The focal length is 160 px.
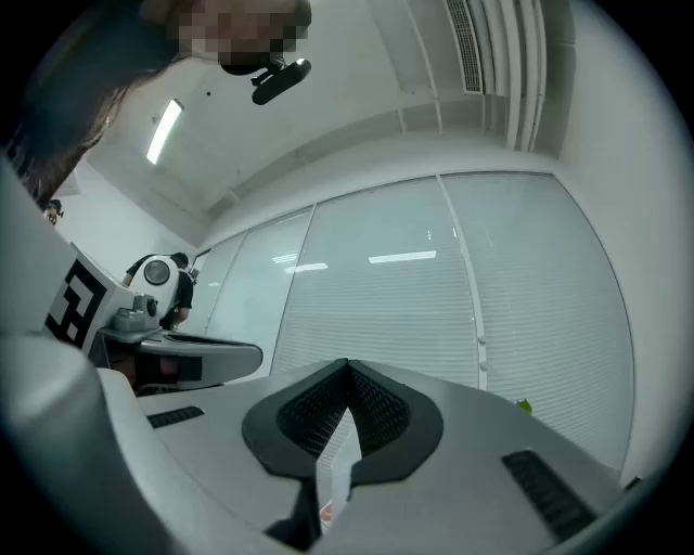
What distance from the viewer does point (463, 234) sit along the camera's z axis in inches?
30.06

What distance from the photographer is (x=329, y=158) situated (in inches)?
75.47

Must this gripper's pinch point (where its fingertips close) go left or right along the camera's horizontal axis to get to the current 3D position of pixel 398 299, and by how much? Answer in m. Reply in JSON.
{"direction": "right", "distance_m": 0.252}

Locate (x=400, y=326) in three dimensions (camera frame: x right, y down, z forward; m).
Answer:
(0.239, 0.227, 0.702)

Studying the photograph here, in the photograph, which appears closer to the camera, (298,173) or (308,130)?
(308,130)

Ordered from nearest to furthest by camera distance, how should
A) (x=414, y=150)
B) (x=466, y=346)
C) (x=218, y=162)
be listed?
(x=466, y=346) → (x=414, y=150) → (x=218, y=162)

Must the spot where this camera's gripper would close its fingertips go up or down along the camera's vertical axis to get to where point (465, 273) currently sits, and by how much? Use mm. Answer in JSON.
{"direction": "up", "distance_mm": 67}

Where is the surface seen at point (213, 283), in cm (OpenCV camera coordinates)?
(-160.3, 8.1, 163.1)

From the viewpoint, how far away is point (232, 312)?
1.225 metres

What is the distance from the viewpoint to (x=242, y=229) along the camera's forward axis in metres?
1.906

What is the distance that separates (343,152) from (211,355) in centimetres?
246.1

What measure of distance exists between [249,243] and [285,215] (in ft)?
1.719

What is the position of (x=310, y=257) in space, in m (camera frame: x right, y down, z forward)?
(-0.263, -0.137, 1.144)

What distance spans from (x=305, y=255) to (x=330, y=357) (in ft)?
2.399

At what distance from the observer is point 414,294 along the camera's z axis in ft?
2.441

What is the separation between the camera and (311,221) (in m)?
1.347

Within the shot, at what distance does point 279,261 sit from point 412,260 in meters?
1.001

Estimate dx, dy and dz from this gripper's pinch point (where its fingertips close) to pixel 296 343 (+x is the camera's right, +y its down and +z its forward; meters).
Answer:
(-0.284, 0.327, 0.768)

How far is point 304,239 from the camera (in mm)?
1264

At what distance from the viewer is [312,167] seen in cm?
196.7

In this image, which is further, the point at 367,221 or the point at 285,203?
the point at 285,203

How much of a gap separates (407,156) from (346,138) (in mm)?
1023

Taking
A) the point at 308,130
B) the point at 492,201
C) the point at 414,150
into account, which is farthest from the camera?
the point at 308,130

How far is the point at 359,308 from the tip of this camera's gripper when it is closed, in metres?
0.731

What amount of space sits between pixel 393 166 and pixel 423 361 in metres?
1.529

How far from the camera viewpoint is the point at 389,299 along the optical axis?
2.569ft
